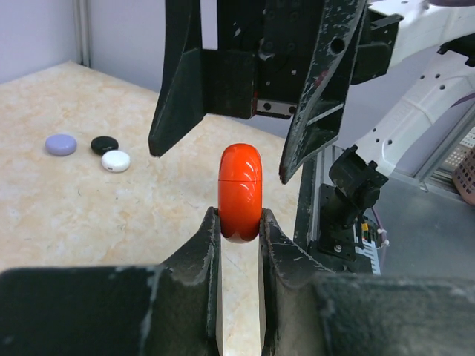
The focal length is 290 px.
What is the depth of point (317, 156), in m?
0.760
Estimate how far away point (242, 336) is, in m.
0.363
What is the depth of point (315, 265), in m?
0.080
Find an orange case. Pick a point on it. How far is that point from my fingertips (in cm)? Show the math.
Where the fingertips would meet: at (243, 215), depth ≈ 14.9 cm
Orange case: at (240, 181), depth ≈ 12.2 cm
Forward = object depth - fingertip depth = 12.2 - 14.9 = -2.7 cm
Right of the fingertips ≈ -0.1 cm
Down from the fingertips ≈ -1.8 cm
Distance = sqrt(forward^2 + right^2 + down^2) = sqrt((-2.7)^2 + (-0.1)^2 + (-1.8)^2) = 3.2 cm
